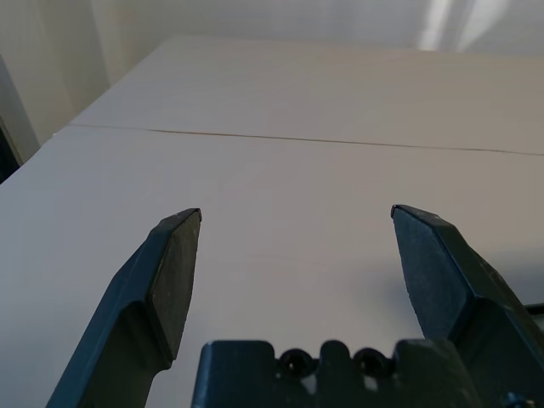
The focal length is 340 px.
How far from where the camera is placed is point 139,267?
84 millimetres

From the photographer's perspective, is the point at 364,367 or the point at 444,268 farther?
the point at 444,268

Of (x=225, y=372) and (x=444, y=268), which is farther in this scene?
(x=444, y=268)

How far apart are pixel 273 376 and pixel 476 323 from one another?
5.1 centimetres

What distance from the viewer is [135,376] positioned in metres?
0.077

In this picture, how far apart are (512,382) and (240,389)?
56mm

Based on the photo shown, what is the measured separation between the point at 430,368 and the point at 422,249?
4.8 cm

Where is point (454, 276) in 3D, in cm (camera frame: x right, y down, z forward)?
(4.5, 1.7, 8.3)

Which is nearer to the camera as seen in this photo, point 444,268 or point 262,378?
point 262,378

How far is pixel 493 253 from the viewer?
26.5 centimetres

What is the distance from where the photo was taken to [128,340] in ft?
0.247

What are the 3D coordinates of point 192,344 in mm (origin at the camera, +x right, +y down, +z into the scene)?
(-46, 79, 192)

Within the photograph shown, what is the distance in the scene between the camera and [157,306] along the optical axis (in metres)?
0.081

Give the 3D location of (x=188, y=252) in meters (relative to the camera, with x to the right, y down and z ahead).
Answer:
(-0.027, 0.015, 0.108)

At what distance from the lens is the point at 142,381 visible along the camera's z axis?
0.080 metres

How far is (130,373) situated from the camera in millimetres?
75

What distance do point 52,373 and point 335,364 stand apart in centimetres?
17.8

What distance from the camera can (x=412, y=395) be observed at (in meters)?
0.054

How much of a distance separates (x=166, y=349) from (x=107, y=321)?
0.022 metres

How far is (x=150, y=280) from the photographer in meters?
0.080
